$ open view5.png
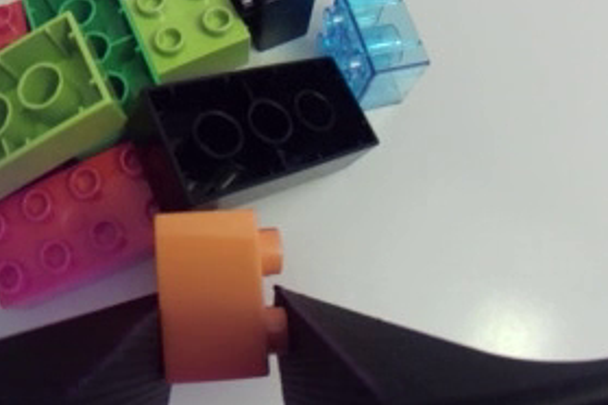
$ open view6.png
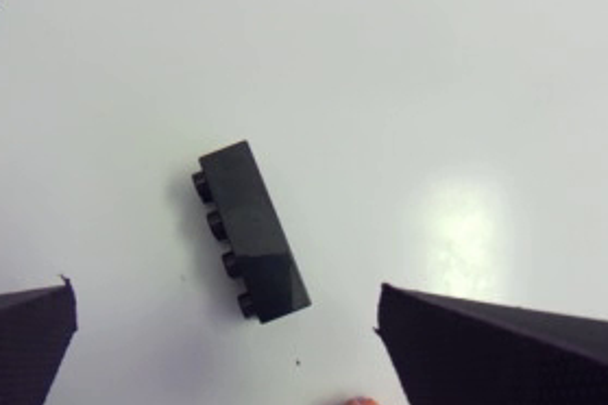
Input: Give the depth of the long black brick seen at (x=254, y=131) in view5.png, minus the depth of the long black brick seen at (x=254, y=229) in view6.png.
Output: -4.4 centimeters
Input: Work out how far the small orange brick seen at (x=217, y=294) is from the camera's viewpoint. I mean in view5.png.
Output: Around 10.2 centimeters
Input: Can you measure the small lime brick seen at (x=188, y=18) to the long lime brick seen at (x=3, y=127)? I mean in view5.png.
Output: Around 6.7 centimeters
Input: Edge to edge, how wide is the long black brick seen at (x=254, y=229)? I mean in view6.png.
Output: Around 2.2 centimeters
